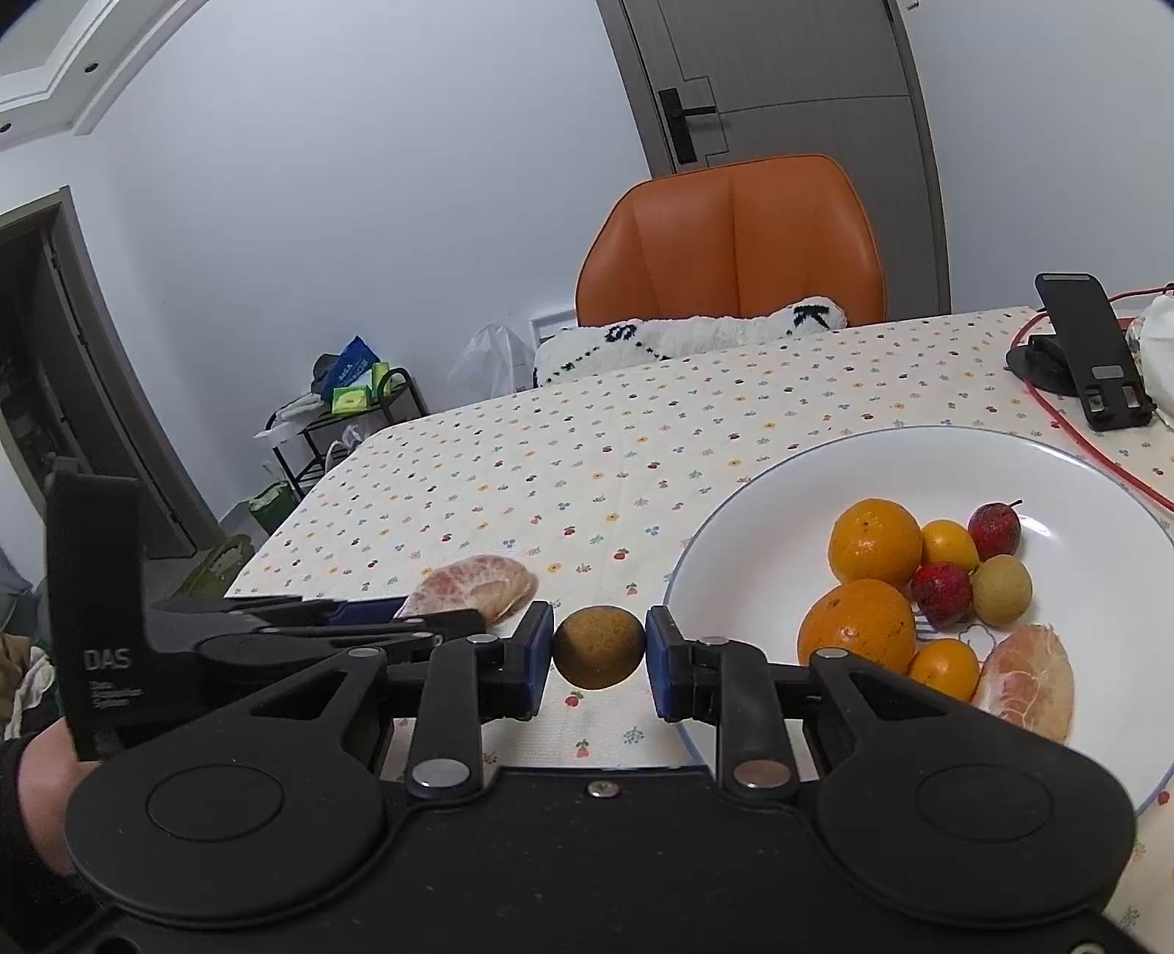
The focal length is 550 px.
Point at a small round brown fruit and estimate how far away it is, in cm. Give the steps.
Location: (596, 641)
Edges: (598, 606), (598, 688)
Span in pixels = 688 - 606 = 82 px
Real span: about 2.0 cm
Depth = focal length * real span / span in pixels = 550 * 2.0 / 82 = 13.4 cm
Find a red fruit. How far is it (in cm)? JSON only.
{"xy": [939, 588], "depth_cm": 16.9}
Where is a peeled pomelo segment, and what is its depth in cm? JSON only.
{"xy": [1025, 684], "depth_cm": 12.3}
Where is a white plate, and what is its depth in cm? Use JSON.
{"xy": [748, 597], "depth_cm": 20.8}
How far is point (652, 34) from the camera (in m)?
1.16
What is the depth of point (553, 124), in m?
1.37
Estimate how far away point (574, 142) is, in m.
1.39
